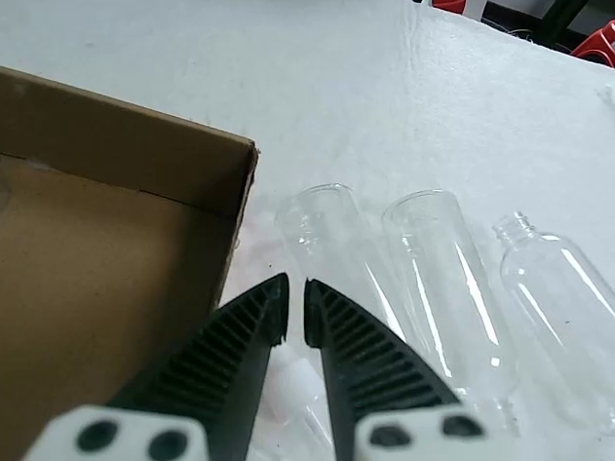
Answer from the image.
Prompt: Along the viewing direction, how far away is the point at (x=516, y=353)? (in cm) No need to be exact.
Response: 22 cm

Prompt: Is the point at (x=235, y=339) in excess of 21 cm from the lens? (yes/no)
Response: no

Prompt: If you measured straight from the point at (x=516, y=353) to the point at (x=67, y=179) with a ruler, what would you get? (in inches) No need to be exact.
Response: 9 in

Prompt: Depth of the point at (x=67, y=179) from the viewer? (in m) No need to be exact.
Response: 0.22 m

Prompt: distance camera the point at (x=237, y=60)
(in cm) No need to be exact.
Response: 30 cm

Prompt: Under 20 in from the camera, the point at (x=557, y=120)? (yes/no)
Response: yes

